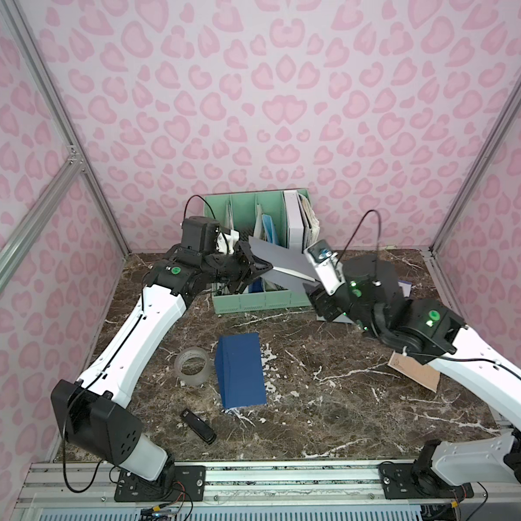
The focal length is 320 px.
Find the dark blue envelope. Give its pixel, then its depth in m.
(241, 376), 0.920 m
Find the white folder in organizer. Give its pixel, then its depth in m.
(294, 218), 0.950 m
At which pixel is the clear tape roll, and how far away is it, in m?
(191, 351), 0.932 m
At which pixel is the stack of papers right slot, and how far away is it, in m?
(310, 220), 0.946 m
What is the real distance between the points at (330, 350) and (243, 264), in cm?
46.4
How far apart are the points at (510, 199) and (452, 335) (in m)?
0.710
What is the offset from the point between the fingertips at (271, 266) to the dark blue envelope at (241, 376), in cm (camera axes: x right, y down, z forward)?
-8.2, 30.5, 18.2
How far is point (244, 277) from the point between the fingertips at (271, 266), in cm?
9.1
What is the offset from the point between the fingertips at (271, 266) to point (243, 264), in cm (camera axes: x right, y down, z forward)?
-5.9, -0.2, -8.4
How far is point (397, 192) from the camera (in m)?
1.094
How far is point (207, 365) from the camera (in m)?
0.892
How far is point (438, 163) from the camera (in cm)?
100.8
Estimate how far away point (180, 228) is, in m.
1.195
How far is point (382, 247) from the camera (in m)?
1.258
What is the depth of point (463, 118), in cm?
90.6
